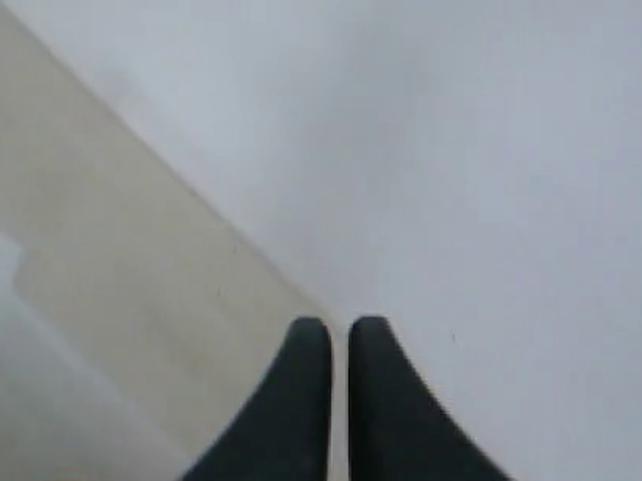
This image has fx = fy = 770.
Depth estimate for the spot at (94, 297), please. 484 millimetres
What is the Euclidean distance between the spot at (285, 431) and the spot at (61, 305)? 413 millimetres
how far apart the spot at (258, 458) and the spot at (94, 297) 424 millimetres
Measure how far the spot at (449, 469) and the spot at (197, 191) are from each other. 504 millimetres
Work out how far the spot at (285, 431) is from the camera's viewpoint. 86 millimetres
